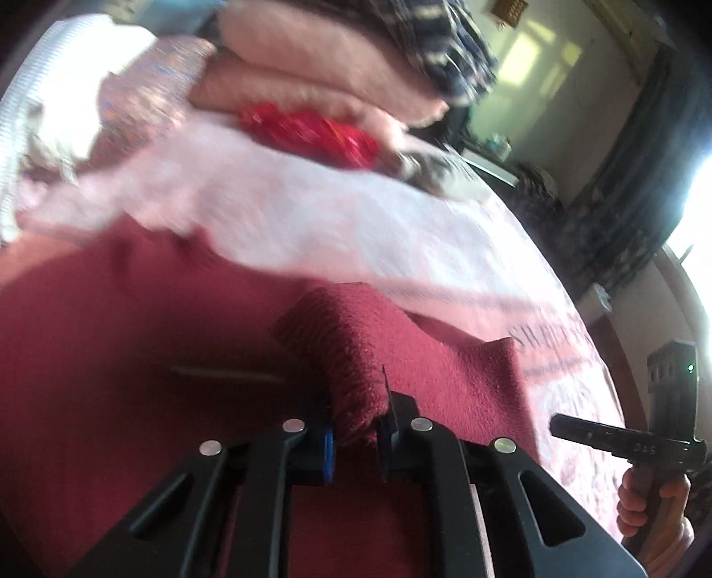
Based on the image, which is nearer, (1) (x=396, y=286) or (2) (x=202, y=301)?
(2) (x=202, y=301)

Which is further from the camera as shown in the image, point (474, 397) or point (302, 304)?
point (474, 397)

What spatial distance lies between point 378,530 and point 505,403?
0.541 feet

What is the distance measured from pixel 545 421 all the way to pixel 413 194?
43.6 cm

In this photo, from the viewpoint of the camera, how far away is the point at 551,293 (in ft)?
1.554

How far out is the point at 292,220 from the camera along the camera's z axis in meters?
0.327

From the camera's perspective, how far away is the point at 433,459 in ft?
0.209

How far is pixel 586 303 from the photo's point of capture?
1.332 meters

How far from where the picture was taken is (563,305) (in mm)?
479

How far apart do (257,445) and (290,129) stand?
21.15 inches

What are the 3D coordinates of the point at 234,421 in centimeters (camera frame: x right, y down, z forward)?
(-8.5, 8.3, 16.6)

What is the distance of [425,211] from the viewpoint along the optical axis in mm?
452

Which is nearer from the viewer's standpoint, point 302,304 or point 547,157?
point 302,304

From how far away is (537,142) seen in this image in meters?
1.385

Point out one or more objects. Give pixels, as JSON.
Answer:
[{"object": "dark red knit sweater", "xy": [111, 337]}]

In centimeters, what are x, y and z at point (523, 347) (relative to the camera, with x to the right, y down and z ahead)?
(23.6, 6.2, 33.1)

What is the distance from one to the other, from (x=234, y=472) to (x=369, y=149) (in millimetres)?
567

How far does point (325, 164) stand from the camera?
17.70 inches
